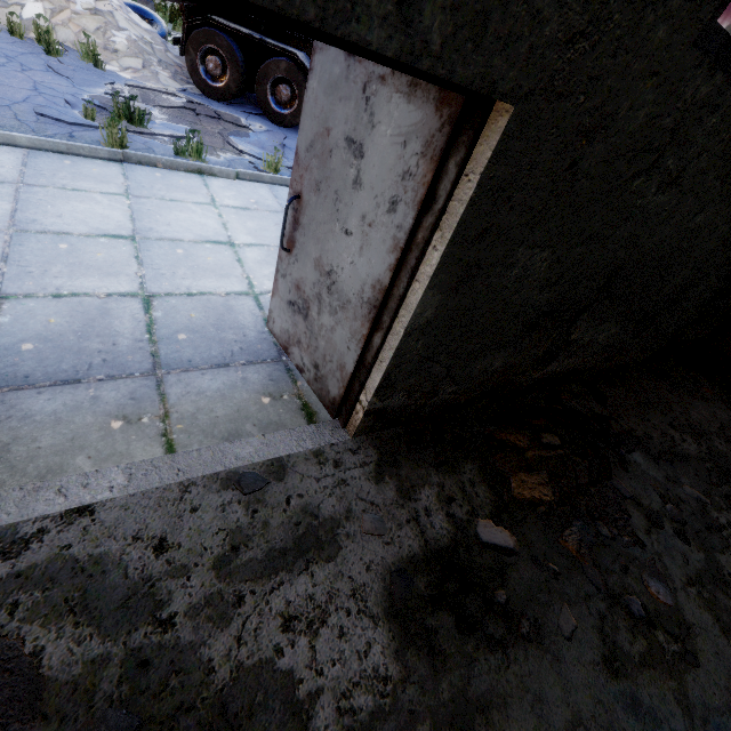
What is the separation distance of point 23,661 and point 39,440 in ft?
3.89

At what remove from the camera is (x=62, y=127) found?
205 inches

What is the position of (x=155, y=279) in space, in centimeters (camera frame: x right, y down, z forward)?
(-204, -84, 355)

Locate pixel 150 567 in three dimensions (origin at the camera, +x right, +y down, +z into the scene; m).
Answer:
(-1.09, 1.02, 1.85)

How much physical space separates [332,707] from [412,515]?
3.59 ft

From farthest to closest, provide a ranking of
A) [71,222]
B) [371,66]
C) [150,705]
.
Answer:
[71,222], [371,66], [150,705]

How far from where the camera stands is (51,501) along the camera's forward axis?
1.92 m

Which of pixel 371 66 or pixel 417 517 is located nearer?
pixel 371 66

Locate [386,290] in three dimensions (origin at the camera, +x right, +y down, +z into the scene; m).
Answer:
(0.12, -0.43, 2.09)

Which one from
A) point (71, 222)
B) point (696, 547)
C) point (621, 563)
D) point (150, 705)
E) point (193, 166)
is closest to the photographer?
point (150, 705)

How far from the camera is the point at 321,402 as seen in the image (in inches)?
116

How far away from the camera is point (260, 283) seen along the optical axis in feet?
13.2

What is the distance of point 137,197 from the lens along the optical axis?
4516 millimetres

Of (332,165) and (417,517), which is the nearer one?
(332,165)

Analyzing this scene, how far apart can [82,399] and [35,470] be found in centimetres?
53

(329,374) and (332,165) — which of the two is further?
(329,374)

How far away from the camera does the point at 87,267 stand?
3373mm

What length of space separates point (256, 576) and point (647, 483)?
363 cm

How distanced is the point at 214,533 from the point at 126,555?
41cm

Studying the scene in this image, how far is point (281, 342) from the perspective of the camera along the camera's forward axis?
3.25m

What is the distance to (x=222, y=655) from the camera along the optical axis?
170 centimetres

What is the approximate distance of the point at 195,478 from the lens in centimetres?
223

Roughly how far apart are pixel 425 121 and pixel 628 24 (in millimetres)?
773
